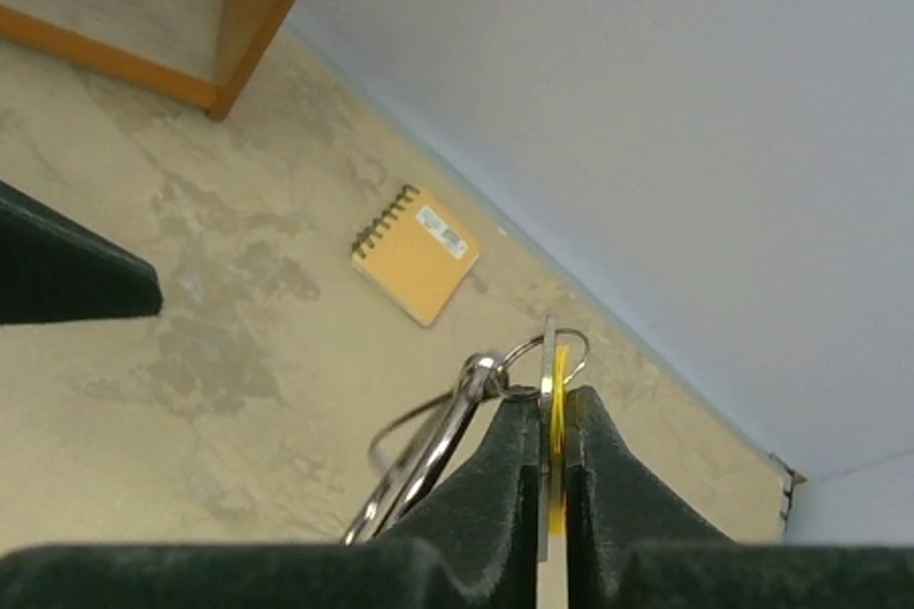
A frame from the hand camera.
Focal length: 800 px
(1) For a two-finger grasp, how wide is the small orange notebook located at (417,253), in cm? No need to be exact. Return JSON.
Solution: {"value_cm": 8}
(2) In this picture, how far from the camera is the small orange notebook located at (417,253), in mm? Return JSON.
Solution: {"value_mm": 642}
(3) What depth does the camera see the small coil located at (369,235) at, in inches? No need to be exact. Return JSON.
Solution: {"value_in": 24}
